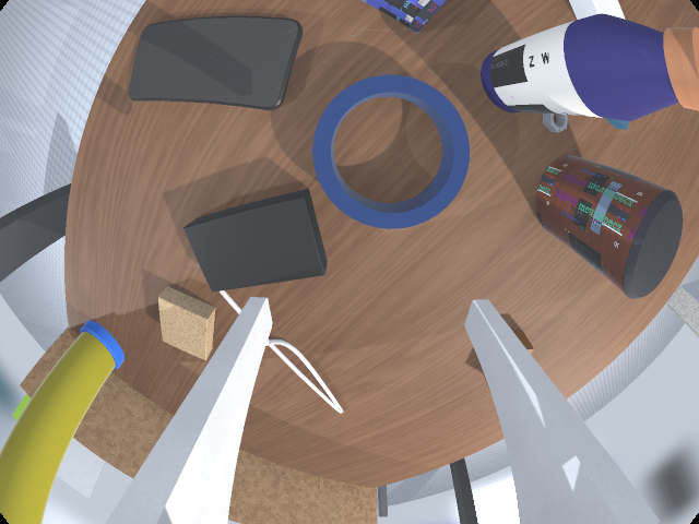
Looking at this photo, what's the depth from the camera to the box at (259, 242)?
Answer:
18.0 centimeters
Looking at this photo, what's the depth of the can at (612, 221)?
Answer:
9.9 centimeters
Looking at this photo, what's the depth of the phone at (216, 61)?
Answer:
13.1 centimeters
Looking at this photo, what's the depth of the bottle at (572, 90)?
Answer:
7.0 centimeters
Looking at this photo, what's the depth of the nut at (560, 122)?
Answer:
14.3 centimeters
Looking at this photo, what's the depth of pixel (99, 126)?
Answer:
14.8 centimeters
